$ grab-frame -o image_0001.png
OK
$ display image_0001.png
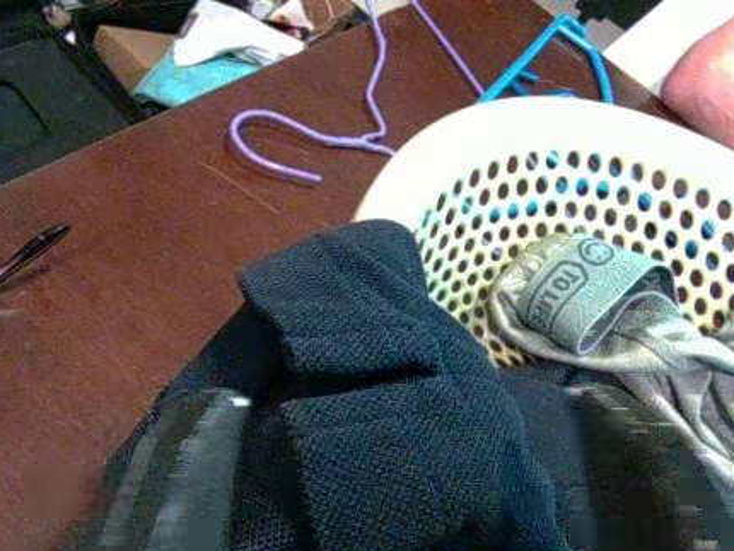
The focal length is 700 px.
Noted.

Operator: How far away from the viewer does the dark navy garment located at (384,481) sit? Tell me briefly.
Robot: Around 114 mm.
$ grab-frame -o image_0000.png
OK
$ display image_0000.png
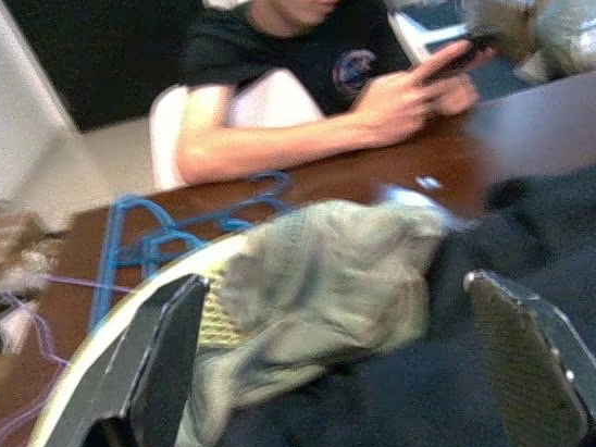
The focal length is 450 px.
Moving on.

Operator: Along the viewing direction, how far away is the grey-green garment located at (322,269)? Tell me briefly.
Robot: Roughly 331 mm.
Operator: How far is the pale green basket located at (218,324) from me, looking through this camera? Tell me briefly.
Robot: Close to 346 mm.
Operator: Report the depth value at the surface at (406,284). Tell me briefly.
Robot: Looks like 287 mm.
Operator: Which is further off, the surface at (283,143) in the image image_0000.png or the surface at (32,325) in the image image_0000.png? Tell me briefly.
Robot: Farther: the surface at (283,143) in the image image_0000.png
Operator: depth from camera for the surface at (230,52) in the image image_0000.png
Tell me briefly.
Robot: The camera is 714 mm from the surface at (230,52) in the image image_0000.png.
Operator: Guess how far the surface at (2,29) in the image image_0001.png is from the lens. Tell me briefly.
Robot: Somewhere near 950 mm.
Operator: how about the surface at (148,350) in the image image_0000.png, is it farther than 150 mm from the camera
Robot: no
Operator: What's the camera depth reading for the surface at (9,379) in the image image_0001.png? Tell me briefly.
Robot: 265 mm or so.
